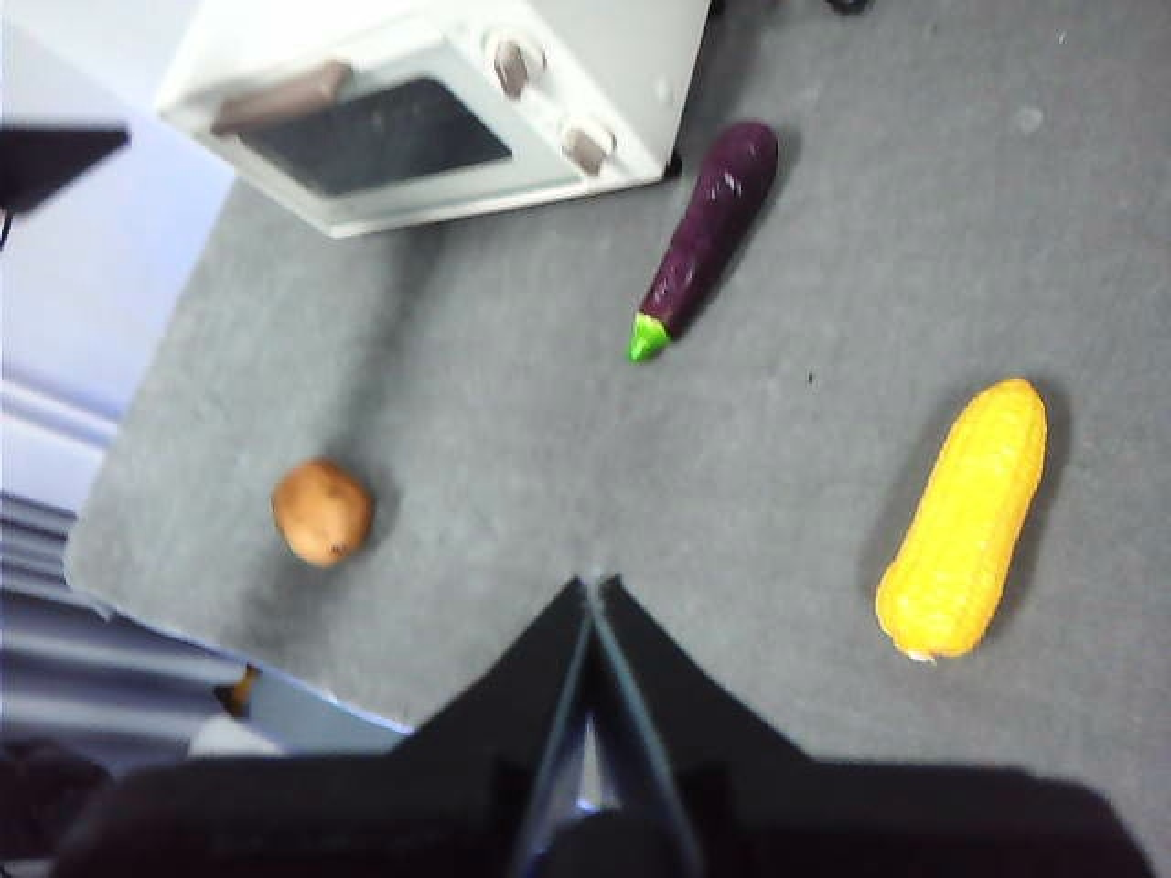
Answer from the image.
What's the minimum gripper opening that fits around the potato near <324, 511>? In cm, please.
8.2 centimetres
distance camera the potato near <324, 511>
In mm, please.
580 millimetres
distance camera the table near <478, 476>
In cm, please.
58.3 centimetres
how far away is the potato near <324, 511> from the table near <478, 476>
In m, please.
0.110 metres
